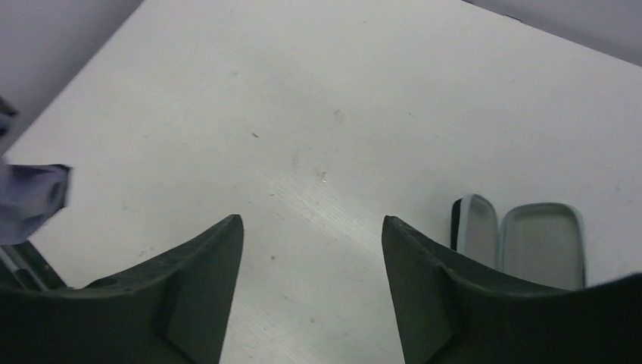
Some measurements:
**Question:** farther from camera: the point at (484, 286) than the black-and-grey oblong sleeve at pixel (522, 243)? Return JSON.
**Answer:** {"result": false}

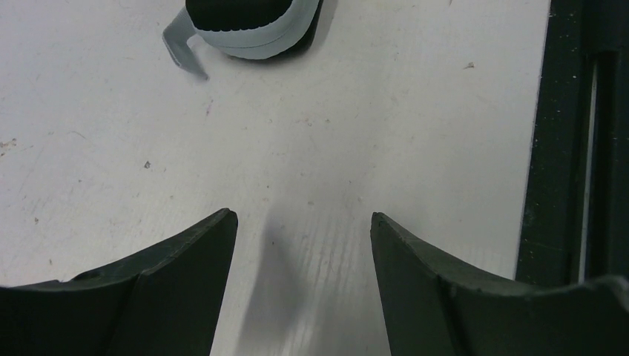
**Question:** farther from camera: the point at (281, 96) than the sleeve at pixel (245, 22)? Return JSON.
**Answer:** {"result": true}

